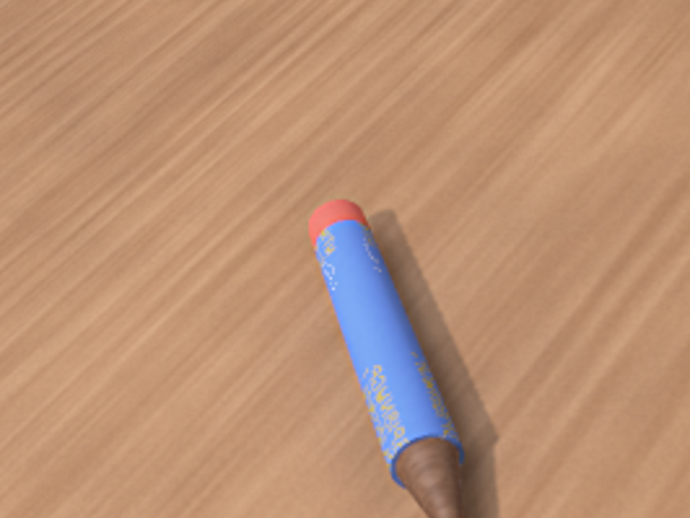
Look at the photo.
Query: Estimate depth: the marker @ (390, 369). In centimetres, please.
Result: 18.6
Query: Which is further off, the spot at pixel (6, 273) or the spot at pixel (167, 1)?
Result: spot at pixel (167, 1)
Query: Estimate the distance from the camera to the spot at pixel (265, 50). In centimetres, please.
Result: 31.3
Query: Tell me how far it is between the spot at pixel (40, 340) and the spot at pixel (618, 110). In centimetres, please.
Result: 13.4
